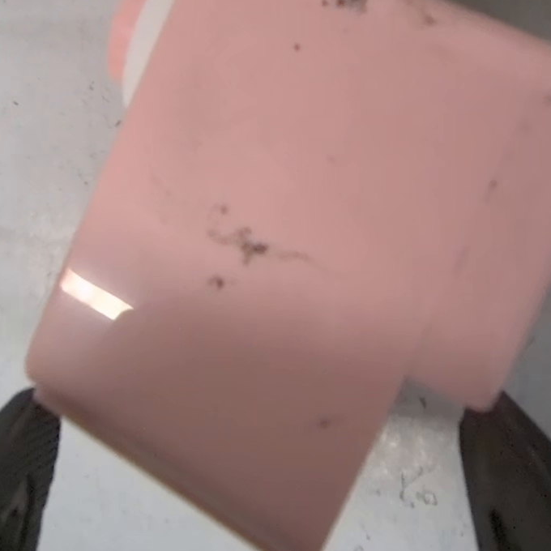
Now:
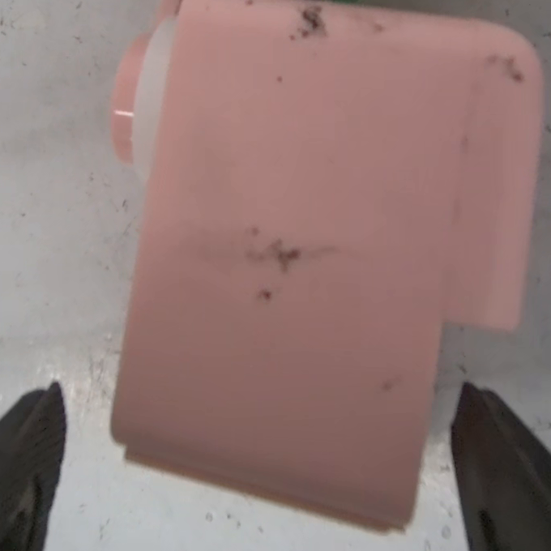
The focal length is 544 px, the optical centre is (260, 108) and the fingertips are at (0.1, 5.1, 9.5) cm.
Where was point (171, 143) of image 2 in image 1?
[156, 83]
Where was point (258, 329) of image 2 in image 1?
[202, 317]
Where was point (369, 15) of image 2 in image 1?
[422, 2]
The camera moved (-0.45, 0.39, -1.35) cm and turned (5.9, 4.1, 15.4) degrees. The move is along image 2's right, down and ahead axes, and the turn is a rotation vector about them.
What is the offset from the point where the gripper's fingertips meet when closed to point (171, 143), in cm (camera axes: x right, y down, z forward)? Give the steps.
In image 1: (156, 83)
Lens distortion: small
Corrected for the turn = (156, 83) rotated by (-5.9, -4.1, -15.4) degrees = (120, 173)
Disparity in x = 120 - 171 = -51 px
Pixels from centre = 120 - 260 = -140 px
Depth = (focal length * move right - pixels from centre * move ahead) / disparity = (544 * (-0.45) - (-140) * (-1.35)) / (-51) = (-244.8 - 189) / (-51) = -433.8 / (-51) = 8.5 cm
Right of the camera = (x - centre x) * depth / focal length = (171 - 260) * 8.5 / 544 = -1.4 cm
Down from the camera = (y - centre y) * depth / focal length = (143 - 108) * 8.5 / 544 = 0.5 cm
Offset = (right, down, depth) - fingertips = (-1.4, 0.5, 8.5) - (0.1, 5.1, 9.5) = (-1.5, -4.6, -1.0) cm
Would closing now pinch that exact spot? no
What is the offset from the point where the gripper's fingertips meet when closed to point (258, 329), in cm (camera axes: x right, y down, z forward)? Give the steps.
In image 1: (202, 317)
Lens distortion: small
Corrected for the turn = (202, 317) rotated by (-5.9, -4.1, -15.4) degrees = (228, 399)
Disparity in y = 399 - 329 = 70 px
Pixels from centre = 399 - 108 = 291 px
Depth = (focal length * move down - pixels from centre * move ahead) / disparity = (544 * 0.39 - 291 * (-1.35)) / 70 = (212.16 - (-392.85)) / 70 = 605.01 / 70 = 8.6 cm
Right of the camera ~ 0.0 cm
Down from the camera ~ 3.3 cm
Offset = (right, down, depth) - fingertips = (0.0, 3.3, 8.6) - (0.1, 5.1, 9.5) = (-0.1, -1.8, -0.9) cm
Would closing now pinch that exact spot? no
